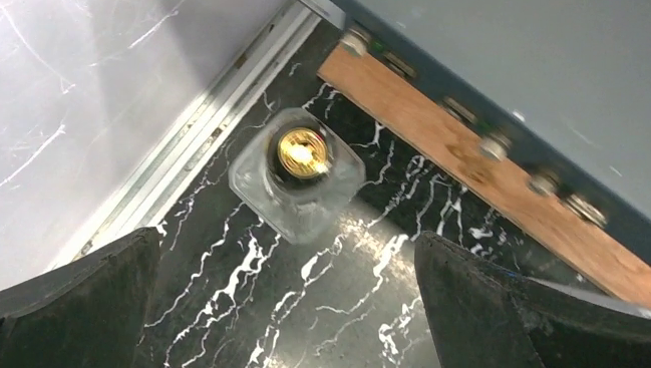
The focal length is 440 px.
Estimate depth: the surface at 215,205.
about 17.2 in
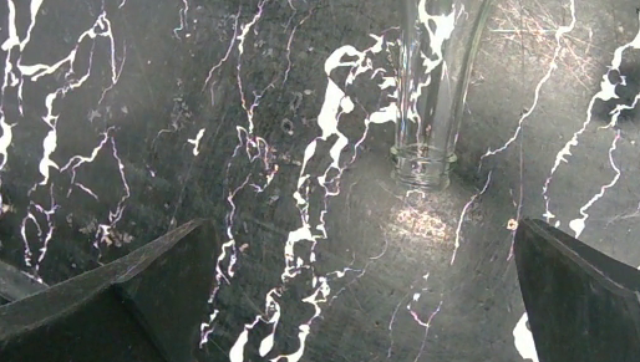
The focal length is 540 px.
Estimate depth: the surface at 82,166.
about 13.7 in
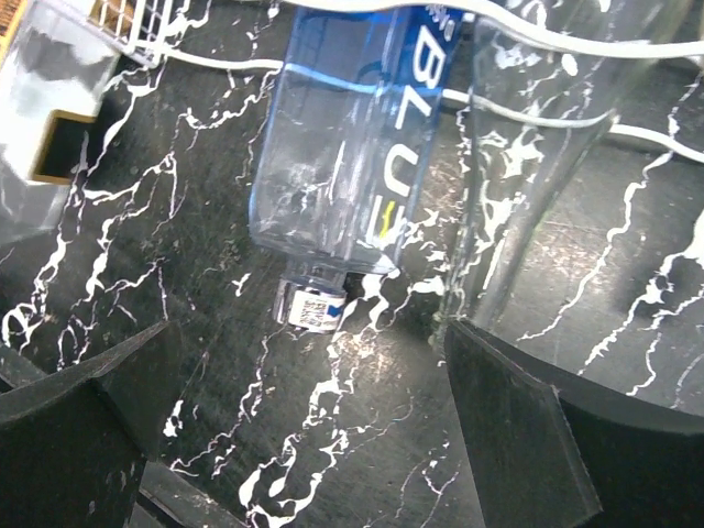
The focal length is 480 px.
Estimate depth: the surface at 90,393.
about 3.4 in
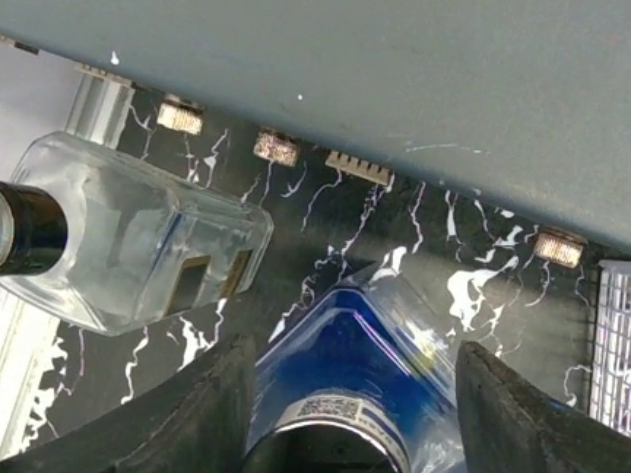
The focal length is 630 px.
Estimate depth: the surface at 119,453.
about 3.2 in
